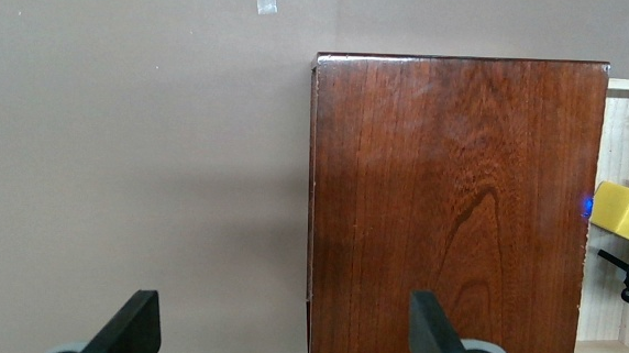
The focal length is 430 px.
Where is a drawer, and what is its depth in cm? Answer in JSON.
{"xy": [626, 139], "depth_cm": 47.7}
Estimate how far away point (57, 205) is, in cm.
57.9
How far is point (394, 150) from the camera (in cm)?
37.2
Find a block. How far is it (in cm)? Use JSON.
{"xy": [626, 211], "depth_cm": 43.7}
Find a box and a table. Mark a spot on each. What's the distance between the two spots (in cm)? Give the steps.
Box: pixel (452, 228), depth: about 38.5 cm
Table: pixel (133, 152), depth: about 57.3 cm
Gap in the image plane: about 37.3 cm
Depth gap = 57.3 - 38.5 = 18.8 cm
Straight-line distance = sqrt(gap in the image plane^2 + depth gap^2) = sqrt(37.3^2 + 18.8^2) = 41.8 cm
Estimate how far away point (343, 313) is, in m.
0.392
